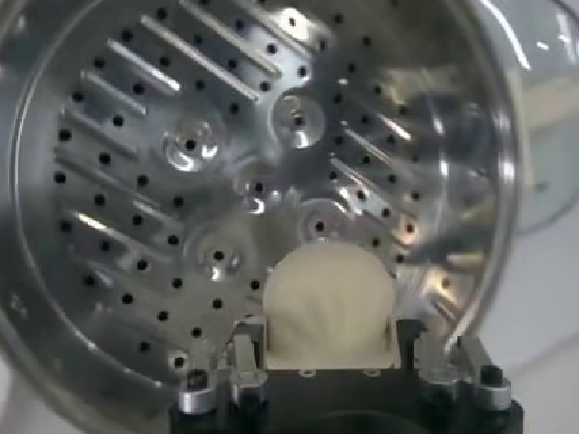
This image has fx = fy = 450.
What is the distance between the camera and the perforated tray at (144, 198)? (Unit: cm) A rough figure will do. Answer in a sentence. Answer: The depth of the perforated tray at (144, 198) is 28 cm.
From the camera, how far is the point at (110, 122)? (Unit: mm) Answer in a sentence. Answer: Looking through the camera, the point at (110, 122) is about 268 mm away.
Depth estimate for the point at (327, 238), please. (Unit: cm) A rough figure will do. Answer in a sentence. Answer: Seen from the camera, the point at (327, 238) lies at a depth of 31 cm.
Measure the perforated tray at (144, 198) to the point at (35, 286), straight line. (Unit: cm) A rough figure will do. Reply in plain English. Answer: Straight-line distance, the perforated tray at (144, 198) to the point at (35, 286): 8 cm.
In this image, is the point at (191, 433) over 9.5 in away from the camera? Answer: no
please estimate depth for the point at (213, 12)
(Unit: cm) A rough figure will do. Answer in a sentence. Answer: From where the picture was taken, the point at (213, 12) is about 28 cm away.
